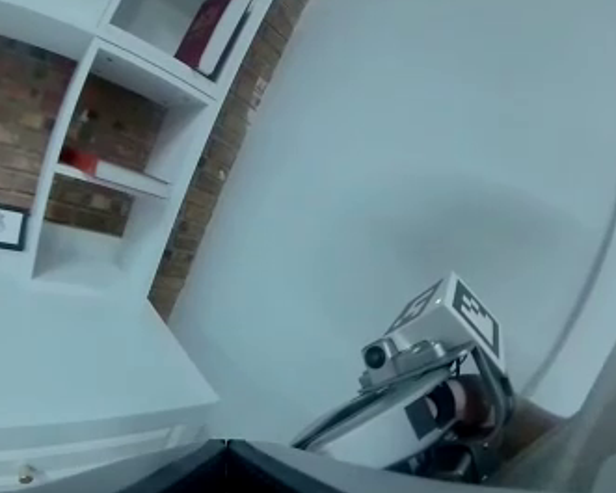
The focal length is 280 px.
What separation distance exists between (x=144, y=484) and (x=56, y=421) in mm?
315

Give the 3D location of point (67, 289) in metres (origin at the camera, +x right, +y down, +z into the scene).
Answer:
(-0.498, 0.071, 0.447)

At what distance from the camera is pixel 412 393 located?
146mm

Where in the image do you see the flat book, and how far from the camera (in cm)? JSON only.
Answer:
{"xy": [82, 162], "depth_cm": 41.2}

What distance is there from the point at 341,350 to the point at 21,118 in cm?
104.6

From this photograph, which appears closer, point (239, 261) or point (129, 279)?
point (129, 279)

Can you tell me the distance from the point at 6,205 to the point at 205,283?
70.9 cm

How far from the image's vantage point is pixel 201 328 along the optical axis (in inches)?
38.19

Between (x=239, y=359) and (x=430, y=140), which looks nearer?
(x=430, y=140)

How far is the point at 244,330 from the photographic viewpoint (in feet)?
2.89

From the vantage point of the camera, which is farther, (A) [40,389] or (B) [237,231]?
(B) [237,231]

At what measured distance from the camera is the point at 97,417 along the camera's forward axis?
0.24 m

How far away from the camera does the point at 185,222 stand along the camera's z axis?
96.6 centimetres

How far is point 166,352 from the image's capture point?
456mm

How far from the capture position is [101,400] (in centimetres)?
26.4

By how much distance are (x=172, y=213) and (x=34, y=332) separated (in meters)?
0.40

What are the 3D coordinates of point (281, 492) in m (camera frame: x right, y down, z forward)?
(-0.003, 0.068, 0.061)

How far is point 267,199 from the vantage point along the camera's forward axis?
3.102 feet
